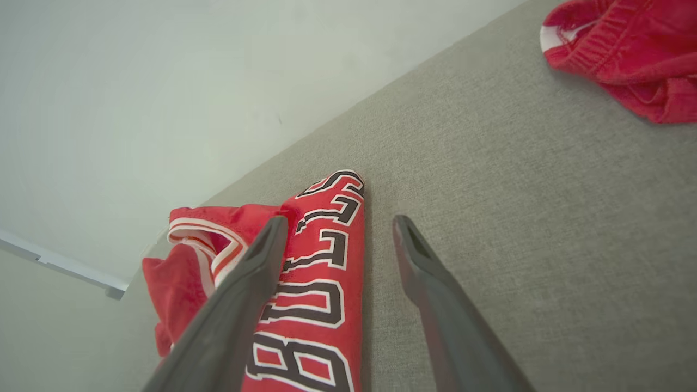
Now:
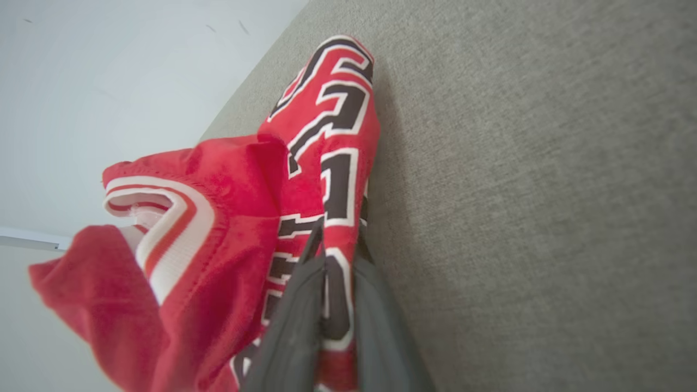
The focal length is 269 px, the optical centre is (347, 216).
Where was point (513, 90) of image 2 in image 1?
[425, 216]
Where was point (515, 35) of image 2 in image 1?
[431, 189]
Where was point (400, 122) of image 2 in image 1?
[372, 218]
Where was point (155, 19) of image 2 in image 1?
[212, 99]
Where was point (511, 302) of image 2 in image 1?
[408, 322]
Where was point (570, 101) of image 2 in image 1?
[446, 227]
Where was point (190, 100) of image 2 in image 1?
[217, 159]
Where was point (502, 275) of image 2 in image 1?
[406, 308]
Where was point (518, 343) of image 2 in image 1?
[408, 345]
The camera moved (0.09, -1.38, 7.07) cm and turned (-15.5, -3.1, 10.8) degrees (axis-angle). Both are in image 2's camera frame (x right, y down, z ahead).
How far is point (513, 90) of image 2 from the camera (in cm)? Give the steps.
Same point in image 1: (425, 216)
Lens distortion: small
Corrected for the turn = (425, 216) rotated by (15.5, 3.1, -10.8) degrees = (436, 124)
Shift in x = 436 − 513 = -77 px
Pixels from centre = 436 − 347 = 89 px
Depth = (focal length × move right − pixels from centre × move ahead) / shift = (269 × 0.09 − 89 × 7.07) / (-77) = (24.21 − 629.23) / (-77) = -605.02 / (-77) = 7.9 cm
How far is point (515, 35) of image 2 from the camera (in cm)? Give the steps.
Same point in image 1: (431, 189)
Lens distortion: small
Corrected for the turn = (431, 189) rotated by (15.5, 3.1, -10.8) degrees = (440, 92)
Shift in x = 440 − 515 = -75 px
Pixels from centre = 440 − 347 = 93 px
Depth = (focal length × move right − pixels from centre × move ahead) / shift = (269 × 0.09 − 93 × 7.07) / (-75) = (24.21 − 657.51) / (-75) = -633.3 / (-75) = 8.4 cm
